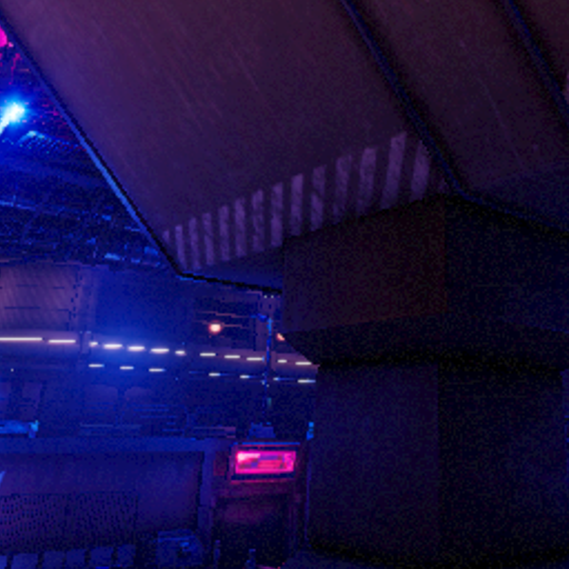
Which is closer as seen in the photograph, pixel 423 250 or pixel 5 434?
pixel 423 250

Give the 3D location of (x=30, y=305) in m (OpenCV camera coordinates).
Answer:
(-11.32, 0.56, 35.13)

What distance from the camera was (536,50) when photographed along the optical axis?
16.9ft

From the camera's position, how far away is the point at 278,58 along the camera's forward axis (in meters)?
7.13

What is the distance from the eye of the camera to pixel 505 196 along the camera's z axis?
666 cm

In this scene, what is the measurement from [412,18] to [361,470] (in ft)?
15.3

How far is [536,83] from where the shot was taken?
538cm

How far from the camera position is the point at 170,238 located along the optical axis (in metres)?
10.9

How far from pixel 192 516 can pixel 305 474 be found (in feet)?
18.3

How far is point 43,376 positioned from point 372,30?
104 ft

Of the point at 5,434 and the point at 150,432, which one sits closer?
the point at 5,434

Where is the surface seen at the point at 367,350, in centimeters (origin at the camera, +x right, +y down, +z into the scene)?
(95, 64, 782)

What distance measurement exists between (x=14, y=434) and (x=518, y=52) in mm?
25995

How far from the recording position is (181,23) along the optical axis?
7779 mm

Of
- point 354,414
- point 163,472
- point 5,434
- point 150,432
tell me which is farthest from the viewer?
point 150,432

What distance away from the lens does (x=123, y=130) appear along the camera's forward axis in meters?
9.91

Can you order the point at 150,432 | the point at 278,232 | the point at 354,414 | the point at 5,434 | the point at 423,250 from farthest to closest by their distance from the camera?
the point at 150,432
the point at 5,434
the point at 278,232
the point at 354,414
the point at 423,250

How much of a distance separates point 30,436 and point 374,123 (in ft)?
81.1

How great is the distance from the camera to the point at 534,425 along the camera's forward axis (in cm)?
788

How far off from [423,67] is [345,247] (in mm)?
2506

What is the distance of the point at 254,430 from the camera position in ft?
109

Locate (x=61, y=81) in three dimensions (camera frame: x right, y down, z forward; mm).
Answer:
(-3087, -2938, 10189)

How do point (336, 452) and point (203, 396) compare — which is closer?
point (336, 452)
